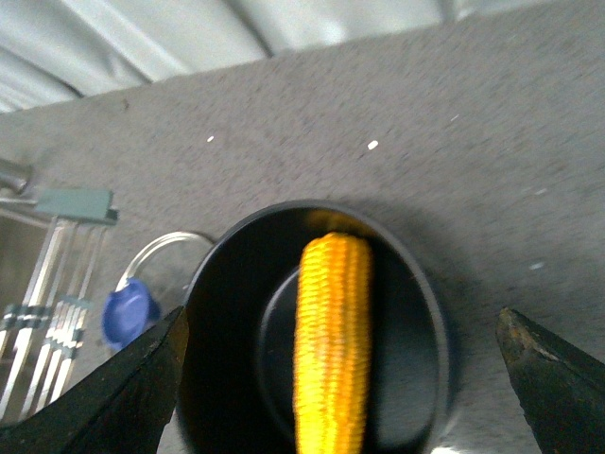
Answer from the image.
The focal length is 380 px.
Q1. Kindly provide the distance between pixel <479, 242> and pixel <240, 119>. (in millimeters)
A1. About 262 mm.

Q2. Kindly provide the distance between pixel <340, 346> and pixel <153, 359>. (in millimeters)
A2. About 159 mm.

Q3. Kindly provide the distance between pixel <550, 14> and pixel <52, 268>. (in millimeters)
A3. About 632 mm.

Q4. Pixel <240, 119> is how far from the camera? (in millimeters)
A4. I'd estimate 390 mm.

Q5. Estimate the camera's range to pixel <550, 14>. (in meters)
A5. I'd estimate 0.256 m.

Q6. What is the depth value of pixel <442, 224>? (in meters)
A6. 0.257 m or so.

